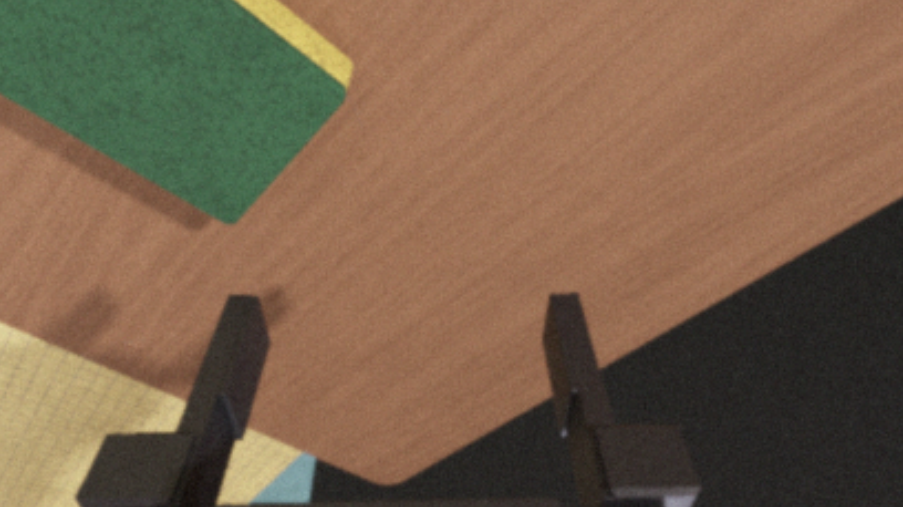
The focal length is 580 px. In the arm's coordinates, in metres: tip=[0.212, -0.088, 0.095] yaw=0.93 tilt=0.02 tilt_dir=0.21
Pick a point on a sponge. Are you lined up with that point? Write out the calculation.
Sponge: at (107, 14)
Spot straight below the gripper: (413, 111)
Offset right in the picture ~ -0.084 m
Offset up in the picture ~ 0.044 m
Picture right, in the arm's axes = (cos(yaw), sin(yaw)) = (cos(0.93), sin(0.93)) = (0.598, 0.802)
Picture up, in the arm's axes = (-sin(yaw), cos(yaw)) = (-0.802, 0.598)
Move = offset right * picture right + offset up * picture up = -0.084 * (0.598, 0.802) + 0.044 * (-0.802, 0.598) = (-0.086, -0.041) m
Target = tip + move = (0.212, -0.088) + (-0.086, -0.041) = (0.126, -0.129) m
Length of the move = sqrt((-0.086)**2 + (-0.041)**2) = 0.095 m
Lined up (within 0.02 m)? 0.095 >= 0.02, so no
